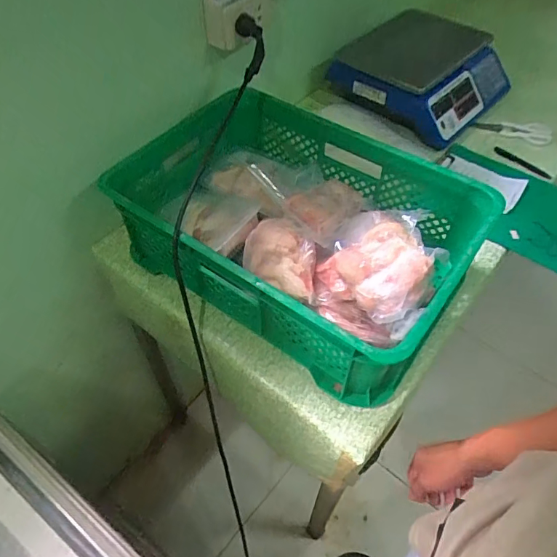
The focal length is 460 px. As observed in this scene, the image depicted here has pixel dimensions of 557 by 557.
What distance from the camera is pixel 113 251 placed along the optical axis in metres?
0.81

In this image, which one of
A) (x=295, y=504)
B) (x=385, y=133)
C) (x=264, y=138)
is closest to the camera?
(x=264, y=138)

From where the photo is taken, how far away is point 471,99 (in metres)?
1.07

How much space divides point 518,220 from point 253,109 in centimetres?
54.5

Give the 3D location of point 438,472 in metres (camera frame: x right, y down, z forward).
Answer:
(0.215, 0.260, 0.611)

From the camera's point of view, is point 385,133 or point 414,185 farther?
point 385,133

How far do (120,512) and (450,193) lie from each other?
3.482 feet

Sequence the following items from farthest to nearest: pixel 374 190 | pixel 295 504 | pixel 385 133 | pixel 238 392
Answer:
1. pixel 295 504
2. pixel 385 133
3. pixel 374 190
4. pixel 238 392

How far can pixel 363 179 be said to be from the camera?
80.4 centimetres

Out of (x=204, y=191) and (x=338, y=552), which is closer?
(x=204, y=191)

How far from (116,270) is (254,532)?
861mm

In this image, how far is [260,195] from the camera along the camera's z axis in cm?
75.9

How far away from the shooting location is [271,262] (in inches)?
24.91

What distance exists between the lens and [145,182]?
76.8cm

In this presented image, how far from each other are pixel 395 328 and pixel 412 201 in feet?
0.97

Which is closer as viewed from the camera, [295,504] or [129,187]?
[129,187]

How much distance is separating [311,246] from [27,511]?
1.549 ft

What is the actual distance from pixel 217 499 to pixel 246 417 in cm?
64.2

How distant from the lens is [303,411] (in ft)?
2.08

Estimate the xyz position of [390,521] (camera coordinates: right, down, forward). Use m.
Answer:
(0.317, 0.688, 1.292)

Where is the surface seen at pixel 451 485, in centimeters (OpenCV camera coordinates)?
(23.2, 27.6, 60.9)

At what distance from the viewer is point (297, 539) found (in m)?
1.25

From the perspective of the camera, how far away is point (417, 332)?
1.737 feet
